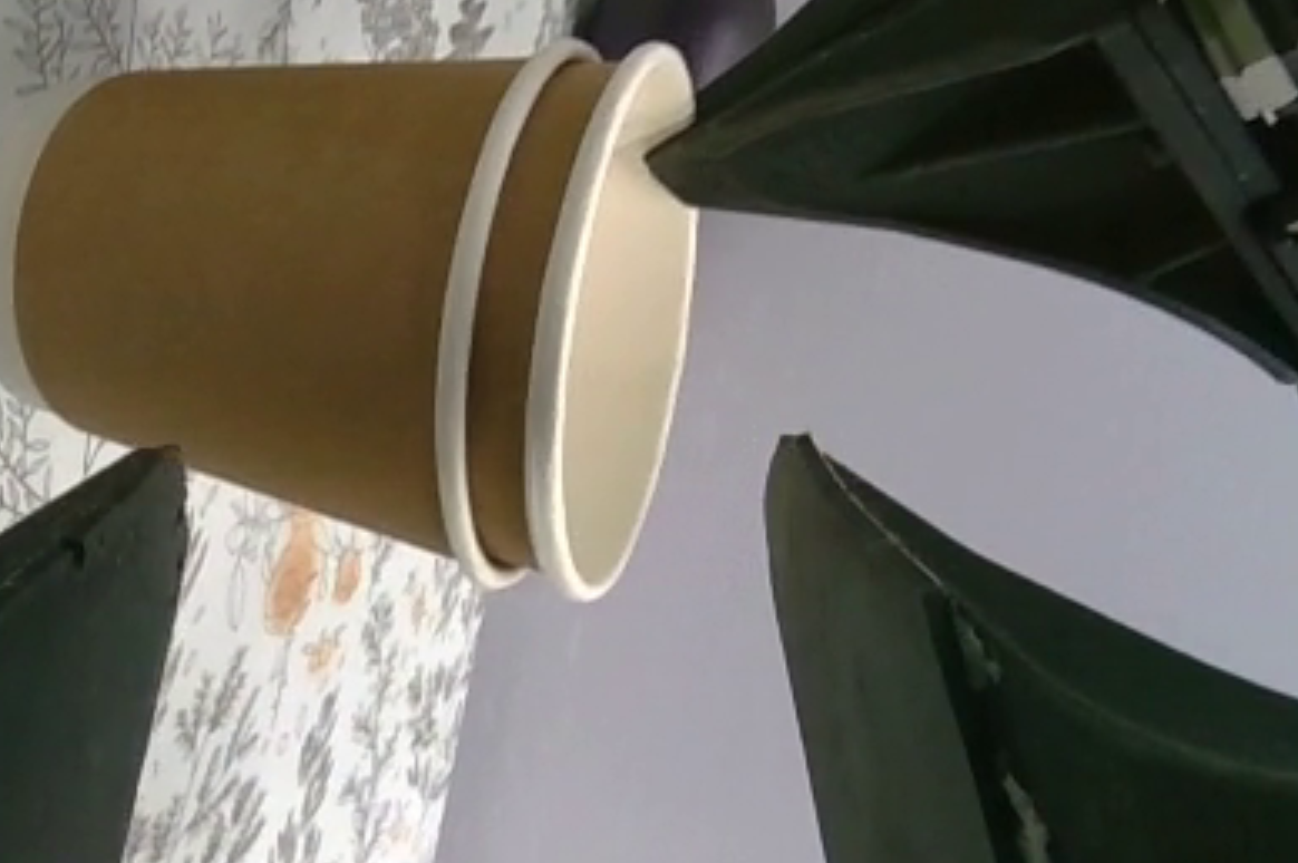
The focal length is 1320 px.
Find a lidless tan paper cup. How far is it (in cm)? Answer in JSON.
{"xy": [386, 289], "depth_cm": 18.4}
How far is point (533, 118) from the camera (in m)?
0.19
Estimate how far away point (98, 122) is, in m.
0.22
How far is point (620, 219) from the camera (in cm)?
23.2
